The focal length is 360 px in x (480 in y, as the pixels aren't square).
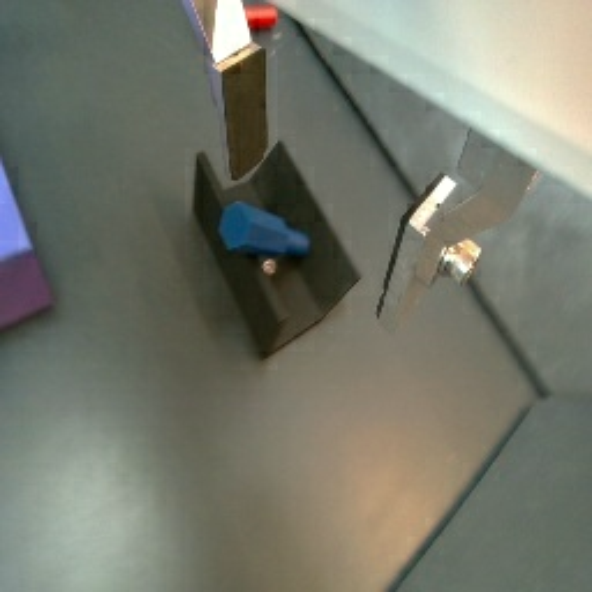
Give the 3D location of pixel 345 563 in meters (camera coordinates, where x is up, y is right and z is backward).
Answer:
(-0.131, 0.037, -0.237)

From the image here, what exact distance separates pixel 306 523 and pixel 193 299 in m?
0.15

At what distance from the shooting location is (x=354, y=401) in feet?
0.94

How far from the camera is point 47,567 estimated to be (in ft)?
0.63

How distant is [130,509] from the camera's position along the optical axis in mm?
215

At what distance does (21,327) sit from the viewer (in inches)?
9.30

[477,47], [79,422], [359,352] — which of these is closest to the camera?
[477,47]

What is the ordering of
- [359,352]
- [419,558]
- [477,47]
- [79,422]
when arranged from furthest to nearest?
1. [359,352]
2. [419,558]
3. [79,422]
4. [477,47]

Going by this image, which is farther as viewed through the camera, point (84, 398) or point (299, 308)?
point (299, 308)

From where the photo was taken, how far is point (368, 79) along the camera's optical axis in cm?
43.0

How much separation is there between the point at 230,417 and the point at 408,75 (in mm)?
214

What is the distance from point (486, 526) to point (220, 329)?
22.0 cm

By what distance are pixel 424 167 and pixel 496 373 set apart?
0.18m

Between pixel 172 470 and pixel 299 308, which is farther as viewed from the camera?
pixel 299 308

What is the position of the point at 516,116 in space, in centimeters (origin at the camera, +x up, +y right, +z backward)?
(2.4, 4.0, -6.3)

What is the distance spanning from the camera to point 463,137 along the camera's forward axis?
1.265ft

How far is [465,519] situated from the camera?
0.857 ft

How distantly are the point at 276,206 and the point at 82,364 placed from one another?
0.18 meters

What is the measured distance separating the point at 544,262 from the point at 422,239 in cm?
33.0

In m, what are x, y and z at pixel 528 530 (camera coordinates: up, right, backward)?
(-0.120, 0.165, -0.247)

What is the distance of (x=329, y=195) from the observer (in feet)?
1.21

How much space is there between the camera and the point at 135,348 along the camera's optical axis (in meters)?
0.25

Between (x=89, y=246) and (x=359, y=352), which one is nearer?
(x=89, y=246)
